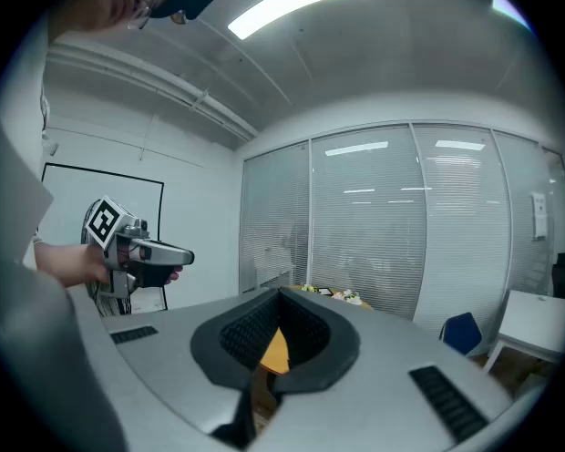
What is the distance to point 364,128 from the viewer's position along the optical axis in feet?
3.653

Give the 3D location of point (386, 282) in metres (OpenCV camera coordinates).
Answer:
(0.940, 0.520, 1.022)

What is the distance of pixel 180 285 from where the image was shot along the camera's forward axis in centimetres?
142.0

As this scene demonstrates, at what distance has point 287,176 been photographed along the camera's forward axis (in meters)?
1.618

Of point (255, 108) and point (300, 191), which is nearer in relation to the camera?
point (300, 191)

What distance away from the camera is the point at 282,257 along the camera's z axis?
63.26 inches

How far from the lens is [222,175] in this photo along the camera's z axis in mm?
1965

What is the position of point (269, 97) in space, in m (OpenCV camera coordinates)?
(-0.231, -2.212, 1.853)

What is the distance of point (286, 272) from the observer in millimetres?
1571

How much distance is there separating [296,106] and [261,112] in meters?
0.701

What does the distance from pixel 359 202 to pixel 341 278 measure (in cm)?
75.0

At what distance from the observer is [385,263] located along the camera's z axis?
1.041 meters

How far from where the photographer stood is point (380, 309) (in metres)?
1.025

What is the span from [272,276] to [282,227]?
2.097 feet

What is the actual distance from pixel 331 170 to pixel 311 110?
942mm

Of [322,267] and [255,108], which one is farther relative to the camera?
[255,108]

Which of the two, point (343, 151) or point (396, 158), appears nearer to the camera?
point (396, 158)

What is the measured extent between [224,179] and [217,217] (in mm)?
602

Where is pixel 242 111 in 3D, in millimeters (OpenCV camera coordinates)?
(-737, -2112, 2051)

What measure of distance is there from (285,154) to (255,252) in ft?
4.459

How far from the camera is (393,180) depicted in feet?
3.340

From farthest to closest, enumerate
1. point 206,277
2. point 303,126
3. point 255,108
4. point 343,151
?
point 255,108, point 206,277, point 303,126, point 343,151

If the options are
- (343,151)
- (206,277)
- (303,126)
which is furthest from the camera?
(206,277)
